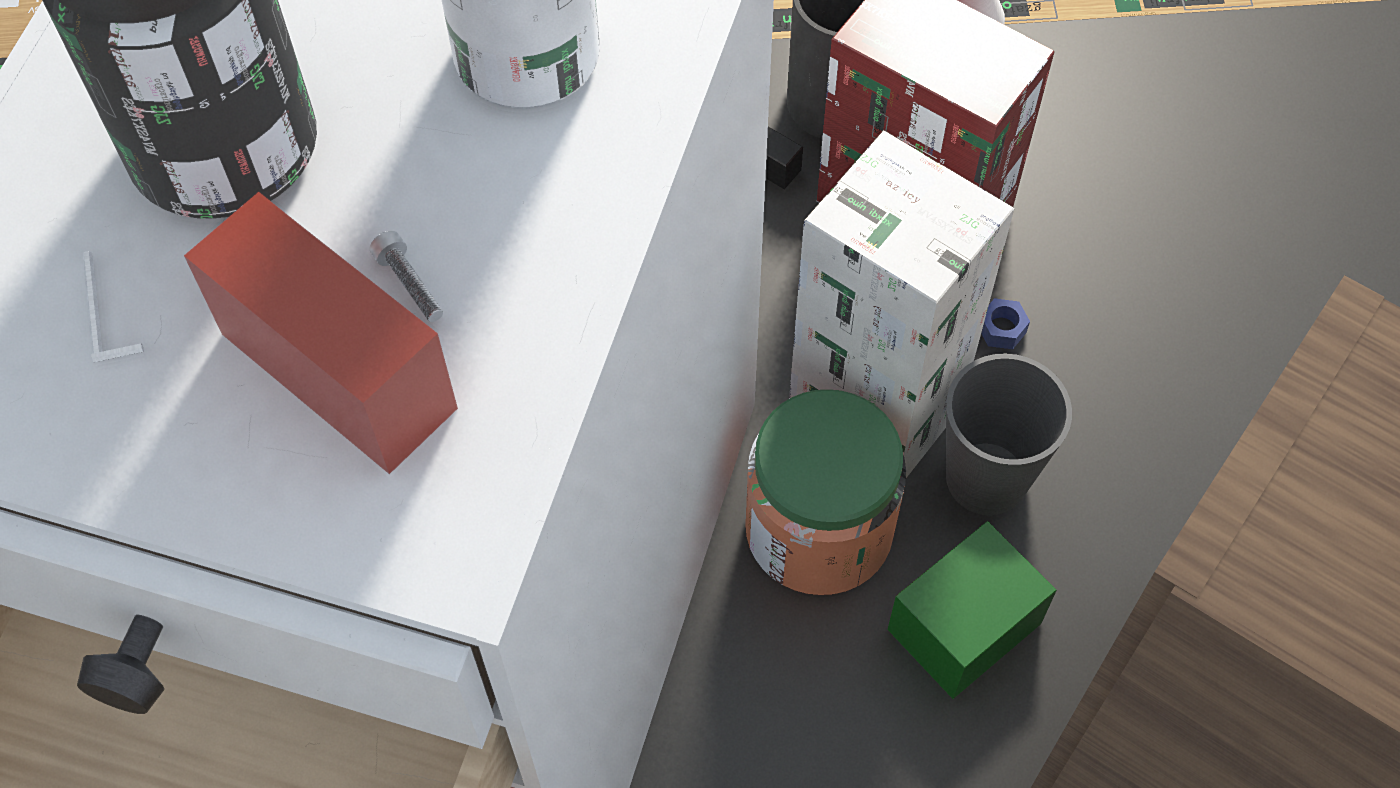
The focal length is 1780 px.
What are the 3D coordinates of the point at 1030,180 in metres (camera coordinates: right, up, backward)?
(0.208, 0.135, -1.120)

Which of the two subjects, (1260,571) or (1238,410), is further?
(1238,410)

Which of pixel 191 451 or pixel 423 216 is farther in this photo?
pixel 423 216

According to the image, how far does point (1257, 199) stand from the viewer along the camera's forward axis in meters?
1.113

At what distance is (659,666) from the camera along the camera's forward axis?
93.0 cm

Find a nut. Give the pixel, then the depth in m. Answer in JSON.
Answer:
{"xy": [1009, 313], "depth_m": 1.067}

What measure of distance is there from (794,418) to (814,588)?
10.5 cm

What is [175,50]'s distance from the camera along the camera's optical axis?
532mm

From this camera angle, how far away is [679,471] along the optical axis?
818mm

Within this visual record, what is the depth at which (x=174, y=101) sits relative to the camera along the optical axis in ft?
1.808

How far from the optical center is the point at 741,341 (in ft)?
2.996

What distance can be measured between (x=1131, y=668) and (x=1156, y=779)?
0.319ft

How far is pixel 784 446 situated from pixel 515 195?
33.6 centimetres

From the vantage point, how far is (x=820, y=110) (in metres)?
1.112

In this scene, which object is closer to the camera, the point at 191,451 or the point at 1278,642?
the point at 191,451

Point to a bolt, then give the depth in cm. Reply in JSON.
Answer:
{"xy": [394, 256], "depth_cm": 59.7}

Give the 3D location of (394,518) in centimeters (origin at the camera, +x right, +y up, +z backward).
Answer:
(-9.6, -3.9, -56.1)

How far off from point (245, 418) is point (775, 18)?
146.1cm

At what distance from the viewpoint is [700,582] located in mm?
993
